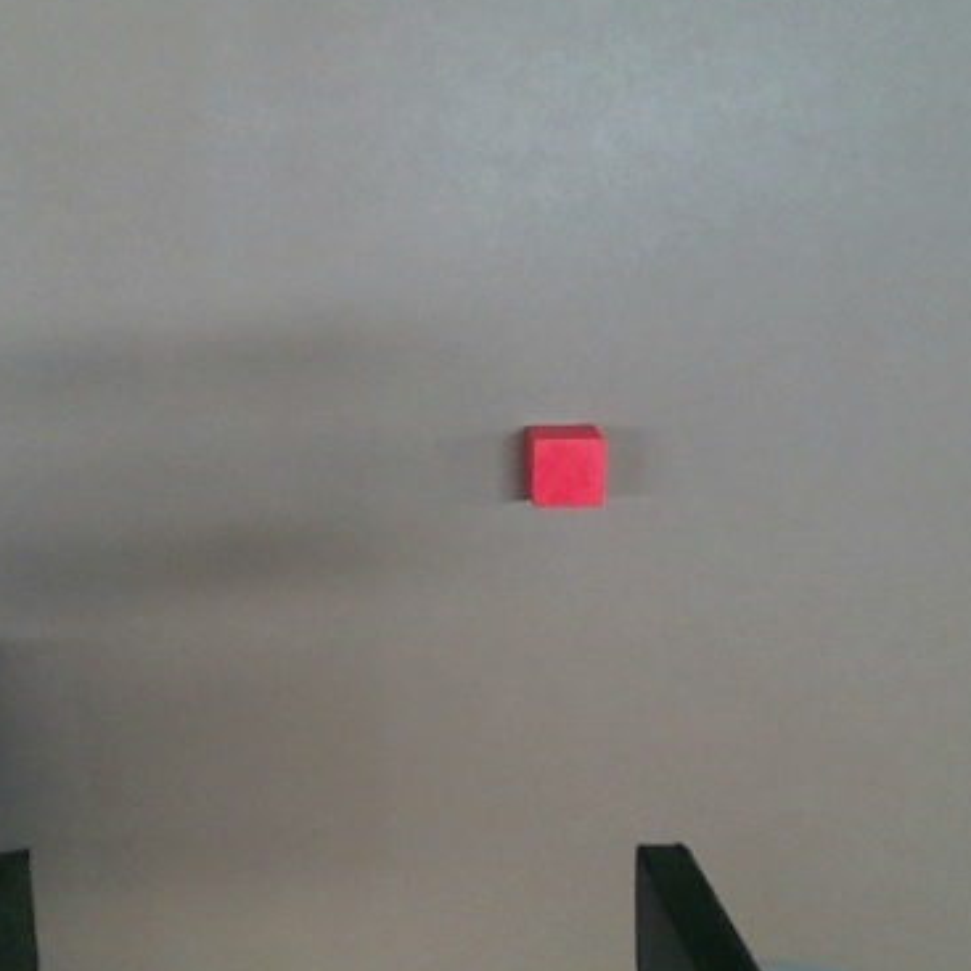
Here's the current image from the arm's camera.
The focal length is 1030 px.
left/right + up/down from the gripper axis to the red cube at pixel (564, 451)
Move the gripper 0.093 m to the right and 0.041 m up.
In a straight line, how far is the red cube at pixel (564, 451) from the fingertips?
The gap is 0.358 m.
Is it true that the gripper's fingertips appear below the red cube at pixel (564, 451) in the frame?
Yes.
